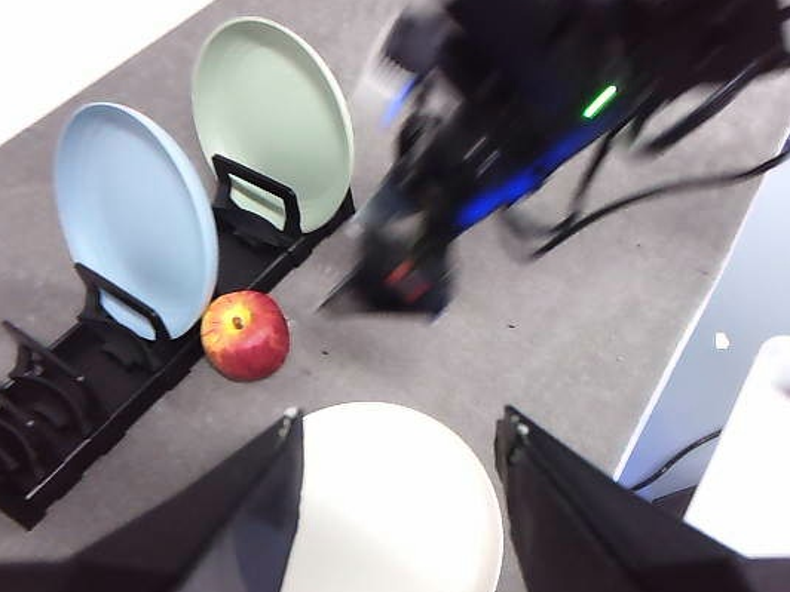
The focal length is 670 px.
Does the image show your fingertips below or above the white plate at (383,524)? The fingertips appear above the white plate at (383,524) in the image.
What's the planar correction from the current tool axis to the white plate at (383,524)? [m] It's 0.013 metres to the left and 0.257 metres down in the gripper's frame.
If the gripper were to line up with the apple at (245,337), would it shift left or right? Should be left.
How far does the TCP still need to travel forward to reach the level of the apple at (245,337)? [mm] 375 millimetres more.
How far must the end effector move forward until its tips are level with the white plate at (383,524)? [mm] 286 millimetres.
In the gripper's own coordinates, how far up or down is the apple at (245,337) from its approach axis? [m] The TCP, moving up or down in gripper coordinates to center on the apple at (245,337), needs to go 0.148 metres down.
